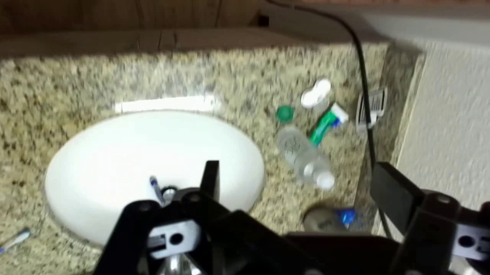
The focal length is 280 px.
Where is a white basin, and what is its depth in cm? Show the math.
Pixel: (152, 141)
Edges: (45, 195), (257, 146)
Apparent size = √((257 - 45)² + (195 - 146)²) = 218 px
Actual size ≈ 40.7 cm
Depth = focal length × actual size / apparent size = 280 × 40.7 / 218 = 52.3 cm
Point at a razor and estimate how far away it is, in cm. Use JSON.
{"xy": [155, 187], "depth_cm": 56.9}
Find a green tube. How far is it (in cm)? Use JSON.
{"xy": [324, 124], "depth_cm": 58.6}
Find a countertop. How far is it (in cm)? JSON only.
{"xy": [249, 82], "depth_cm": 51.5}
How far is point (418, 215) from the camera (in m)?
0.097
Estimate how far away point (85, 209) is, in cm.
54.8
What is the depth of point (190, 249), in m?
0.115
